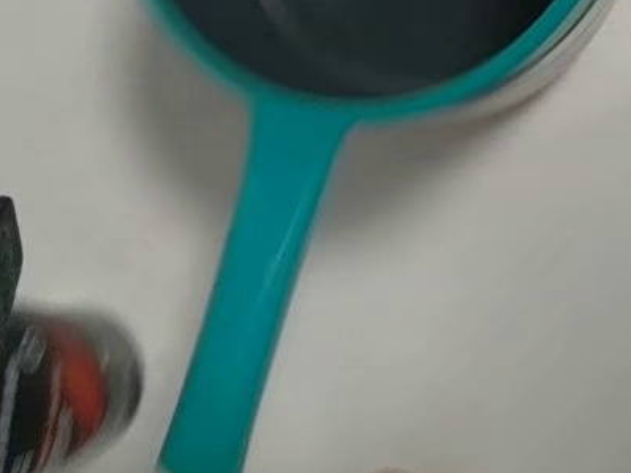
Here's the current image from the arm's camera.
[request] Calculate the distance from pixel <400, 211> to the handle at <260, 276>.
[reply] approx. 9.9 cm
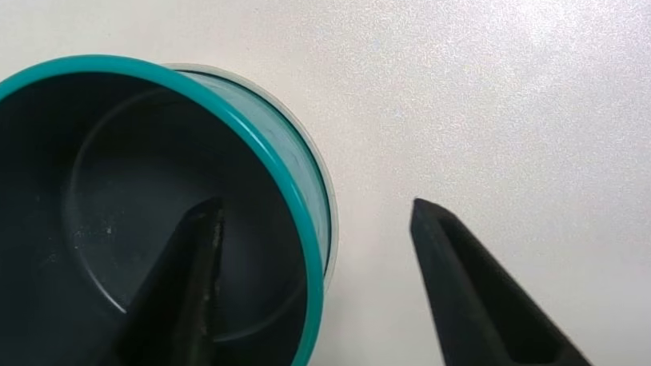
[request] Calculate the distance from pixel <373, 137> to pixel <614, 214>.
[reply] approx. 10.2 cm
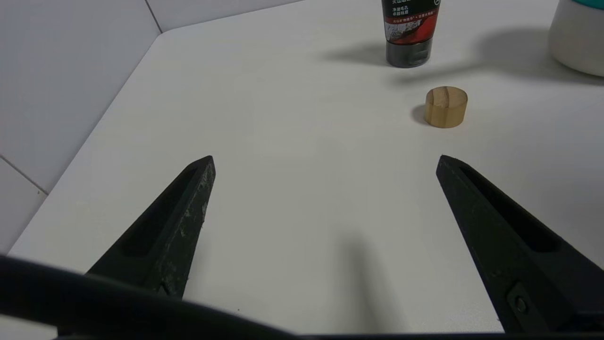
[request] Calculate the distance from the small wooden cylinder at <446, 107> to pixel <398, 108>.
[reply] approx. 4.8 cm
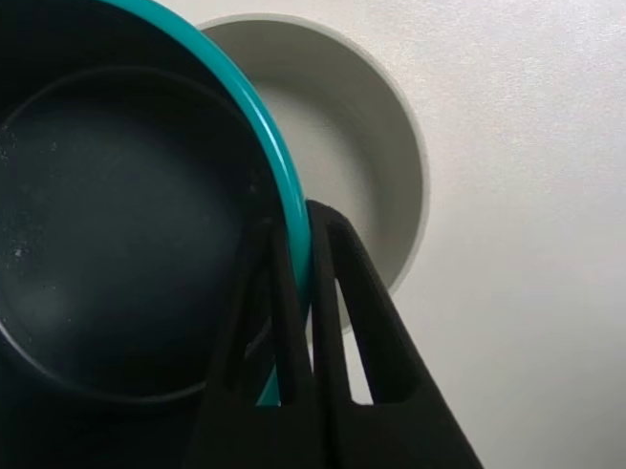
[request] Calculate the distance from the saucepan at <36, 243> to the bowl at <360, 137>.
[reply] approx. 13.3 cm
